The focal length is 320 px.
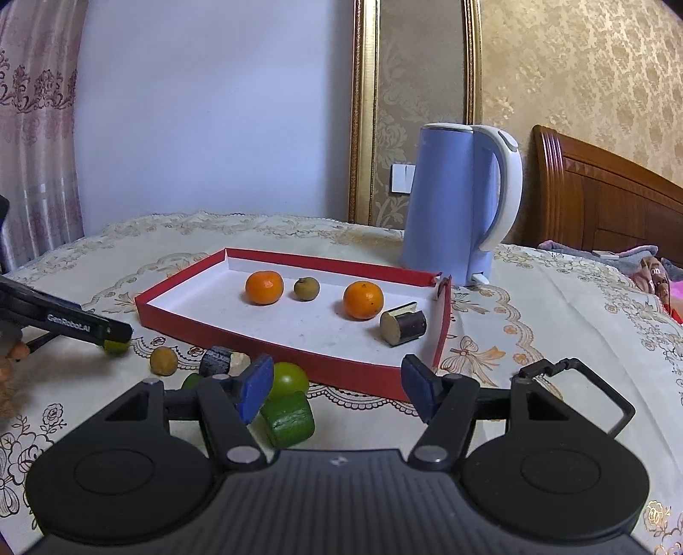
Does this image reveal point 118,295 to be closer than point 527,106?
Yes

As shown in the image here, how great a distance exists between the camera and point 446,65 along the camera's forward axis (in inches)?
31.39

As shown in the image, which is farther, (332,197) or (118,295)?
(332,197)

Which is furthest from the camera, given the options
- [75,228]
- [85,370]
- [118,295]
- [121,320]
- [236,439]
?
[75,228]

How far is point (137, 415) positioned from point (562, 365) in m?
0.34

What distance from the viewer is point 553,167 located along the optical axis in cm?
85.2

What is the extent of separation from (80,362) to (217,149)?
0.98 m

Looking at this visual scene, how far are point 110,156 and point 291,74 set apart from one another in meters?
0.83

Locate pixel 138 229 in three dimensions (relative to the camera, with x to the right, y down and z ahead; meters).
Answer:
(-0.527, -0.145, 0.714)

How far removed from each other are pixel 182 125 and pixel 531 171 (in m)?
1.29

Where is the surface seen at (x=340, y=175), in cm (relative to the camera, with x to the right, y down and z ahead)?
(0.8, -37.2, 104.7)

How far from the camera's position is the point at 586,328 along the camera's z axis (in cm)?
32.9

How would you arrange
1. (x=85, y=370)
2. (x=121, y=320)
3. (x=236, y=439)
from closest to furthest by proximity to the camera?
(x=236, y=439)
(x=85, y=370)
(x=121, y=320)

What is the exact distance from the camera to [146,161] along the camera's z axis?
103.4 centimetres

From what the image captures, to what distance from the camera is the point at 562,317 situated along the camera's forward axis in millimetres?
359

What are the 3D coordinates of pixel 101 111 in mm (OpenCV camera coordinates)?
(-1020, -747, 935)

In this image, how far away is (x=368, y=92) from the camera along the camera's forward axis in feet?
2.75

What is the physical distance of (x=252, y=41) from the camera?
0.86 metres

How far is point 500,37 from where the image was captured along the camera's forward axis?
76.3 centimetres

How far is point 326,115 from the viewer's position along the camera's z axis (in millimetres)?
966

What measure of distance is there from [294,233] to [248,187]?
1.756ft

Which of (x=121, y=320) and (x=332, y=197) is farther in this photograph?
(x=332, y=197)

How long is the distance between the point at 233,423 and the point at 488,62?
1222 mm
